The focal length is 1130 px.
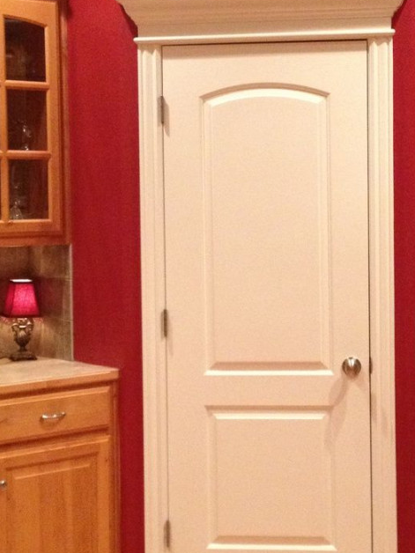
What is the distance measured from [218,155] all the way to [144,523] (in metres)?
1.26

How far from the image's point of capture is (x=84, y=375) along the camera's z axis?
3.77 meters

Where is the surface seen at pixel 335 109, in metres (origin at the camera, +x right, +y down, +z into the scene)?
(0.42, -0.54, 3.65)

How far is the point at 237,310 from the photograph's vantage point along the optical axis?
3.74 metres

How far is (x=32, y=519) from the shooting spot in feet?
12.1

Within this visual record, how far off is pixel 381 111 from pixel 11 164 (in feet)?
4.16

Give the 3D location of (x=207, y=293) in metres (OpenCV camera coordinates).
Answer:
(0.00, 0.06, 3.75)

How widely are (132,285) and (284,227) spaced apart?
55 centimetres

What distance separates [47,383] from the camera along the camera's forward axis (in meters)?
3.68

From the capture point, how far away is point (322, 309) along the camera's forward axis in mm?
3694

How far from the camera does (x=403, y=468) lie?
3.69 metres

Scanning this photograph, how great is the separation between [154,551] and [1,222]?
4.02 feet

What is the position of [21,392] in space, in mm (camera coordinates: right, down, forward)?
(-596, 371, 3647)

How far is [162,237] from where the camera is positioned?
3751 millimetres

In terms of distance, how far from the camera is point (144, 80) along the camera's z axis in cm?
371

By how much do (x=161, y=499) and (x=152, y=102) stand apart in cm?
133

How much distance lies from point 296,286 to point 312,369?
0.28 m

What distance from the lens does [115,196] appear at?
3.81 m
